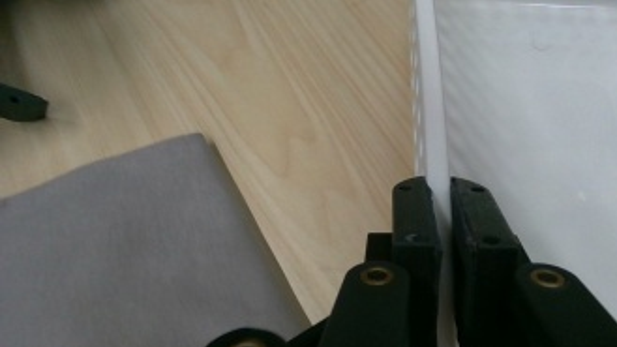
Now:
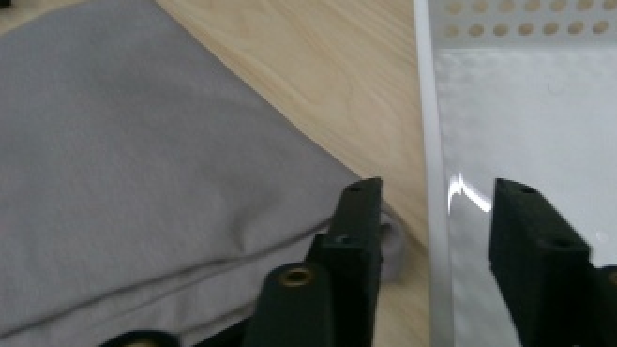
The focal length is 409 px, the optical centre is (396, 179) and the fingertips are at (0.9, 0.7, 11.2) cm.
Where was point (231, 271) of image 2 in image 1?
out of view
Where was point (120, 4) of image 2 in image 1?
[186, 154]
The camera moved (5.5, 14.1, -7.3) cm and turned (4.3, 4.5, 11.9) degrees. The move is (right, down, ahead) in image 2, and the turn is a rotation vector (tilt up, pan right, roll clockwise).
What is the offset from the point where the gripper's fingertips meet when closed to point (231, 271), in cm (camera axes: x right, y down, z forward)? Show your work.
In image 1: out of view, so can't triangulate
Depth ≈ 16.4 cm
Right of the camera = (x - centre x) × depth / focal length = (231 - 396) × 16.4 / 409 = -6.6 cm
Down from the camera = (y - centre y) × depth / focal length = (271 - 179) × 16.4 / 409 = 3.7 cm
Offset = (right, down, depth) - fingertips = (-6.6, 3.7, 16.4) - (0.9, 0.7, 11.2) = (-7.5, 3.0, 5.2) cm
Would the fingertips close on that exact spot? no
